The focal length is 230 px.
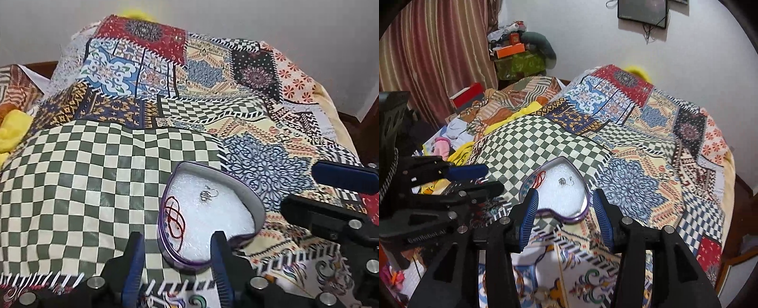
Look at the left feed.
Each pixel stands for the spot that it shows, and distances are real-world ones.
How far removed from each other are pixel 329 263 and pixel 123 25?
68.0 centimetres

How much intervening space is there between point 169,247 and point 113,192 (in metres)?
0.082

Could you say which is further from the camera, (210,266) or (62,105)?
(62,105)

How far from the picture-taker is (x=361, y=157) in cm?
163.3

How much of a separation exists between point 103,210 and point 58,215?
44 mm

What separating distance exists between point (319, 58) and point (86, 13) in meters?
1.558

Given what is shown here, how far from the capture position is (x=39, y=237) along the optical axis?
16.7cm

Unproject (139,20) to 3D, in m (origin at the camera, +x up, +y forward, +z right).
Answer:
(0.400, 0.607, -0.142)

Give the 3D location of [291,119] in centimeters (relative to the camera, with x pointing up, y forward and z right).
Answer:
(7.7, 46.2, 21.7)

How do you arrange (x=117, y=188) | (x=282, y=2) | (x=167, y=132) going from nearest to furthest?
(x=117, y=188)
(x=167, y=132)
(x=282, y=2)

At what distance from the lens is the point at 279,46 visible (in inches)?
53.79

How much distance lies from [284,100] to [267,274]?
54.5 centimetres

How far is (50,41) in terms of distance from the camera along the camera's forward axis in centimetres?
111.6

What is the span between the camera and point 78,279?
0.146m

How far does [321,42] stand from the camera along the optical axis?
4.352 ft

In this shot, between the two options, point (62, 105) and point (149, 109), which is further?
point (149, 109)

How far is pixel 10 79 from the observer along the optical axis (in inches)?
25.30

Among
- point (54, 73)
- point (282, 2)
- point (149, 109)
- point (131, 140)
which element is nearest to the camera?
point (131, 140)

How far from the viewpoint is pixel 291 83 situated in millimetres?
633

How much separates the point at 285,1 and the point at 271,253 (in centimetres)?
148.2

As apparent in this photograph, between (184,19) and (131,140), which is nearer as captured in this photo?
(131,140)

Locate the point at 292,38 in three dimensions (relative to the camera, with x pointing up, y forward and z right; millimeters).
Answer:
(782, 1320, 689)

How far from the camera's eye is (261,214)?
208mm
